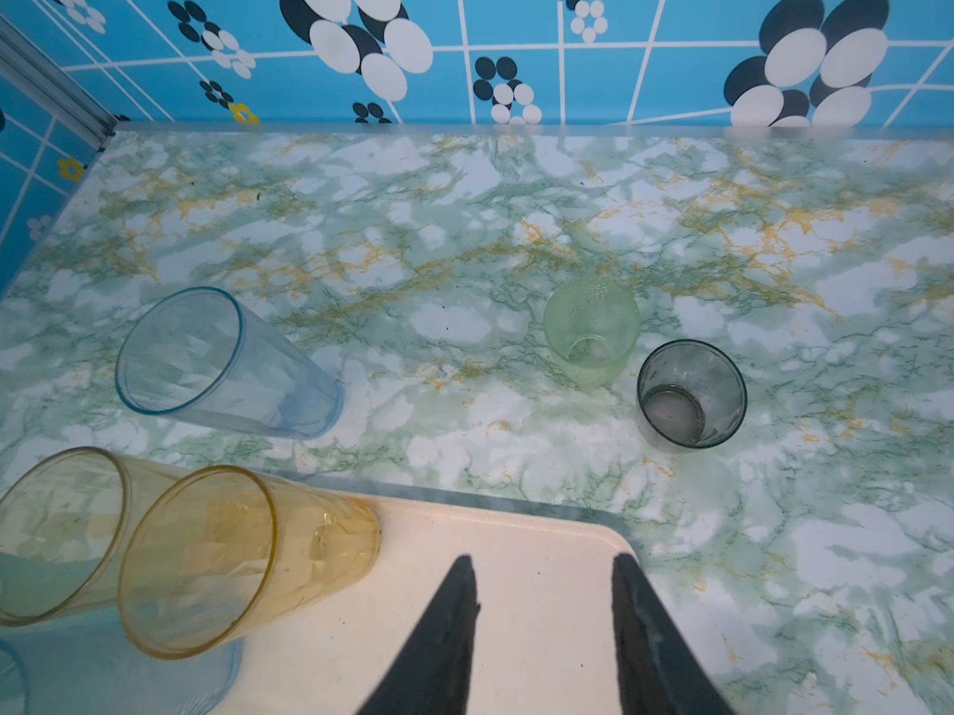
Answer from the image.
The gap between the jaw tips and the tall amber tumbler at (62, 522) is about 0.326 meters.
